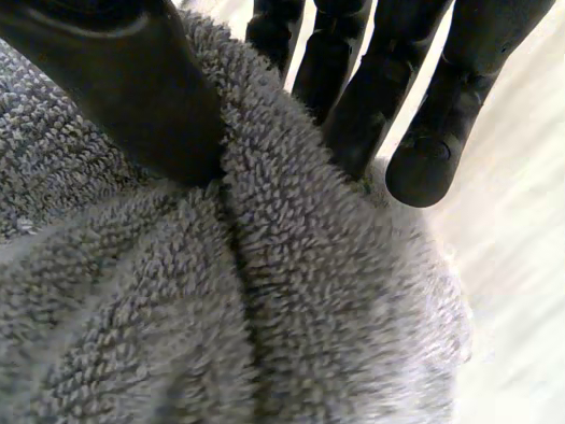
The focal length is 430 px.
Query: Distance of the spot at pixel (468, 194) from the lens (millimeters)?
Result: 508
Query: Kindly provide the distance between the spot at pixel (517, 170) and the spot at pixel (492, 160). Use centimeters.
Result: 2.9
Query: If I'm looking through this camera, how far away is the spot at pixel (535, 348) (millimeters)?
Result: 454
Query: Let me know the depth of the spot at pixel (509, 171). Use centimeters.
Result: 48.9
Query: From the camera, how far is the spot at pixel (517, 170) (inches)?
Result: 19.1
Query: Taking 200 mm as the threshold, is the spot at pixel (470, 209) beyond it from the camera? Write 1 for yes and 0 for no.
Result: 1
